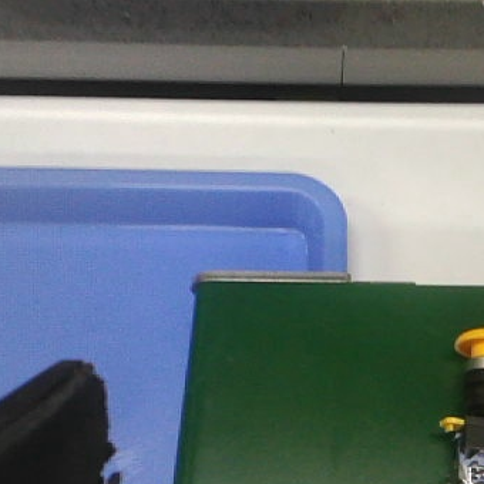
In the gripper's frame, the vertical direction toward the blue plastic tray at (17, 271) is down.
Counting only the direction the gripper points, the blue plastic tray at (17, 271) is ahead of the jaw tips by 280 mm.
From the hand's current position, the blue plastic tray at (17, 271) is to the left.
